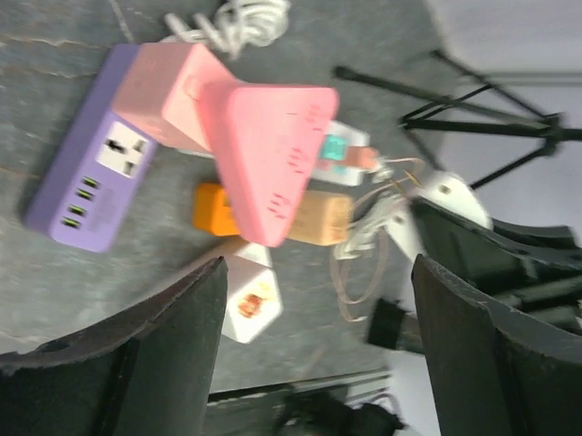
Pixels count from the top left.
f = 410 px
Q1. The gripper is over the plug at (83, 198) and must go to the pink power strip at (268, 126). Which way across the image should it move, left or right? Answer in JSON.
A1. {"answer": "right"}

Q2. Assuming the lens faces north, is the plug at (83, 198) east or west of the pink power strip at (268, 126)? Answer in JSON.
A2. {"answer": "west"}

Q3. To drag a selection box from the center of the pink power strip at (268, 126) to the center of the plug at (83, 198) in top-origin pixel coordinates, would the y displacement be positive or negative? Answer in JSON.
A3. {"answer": "positive"}

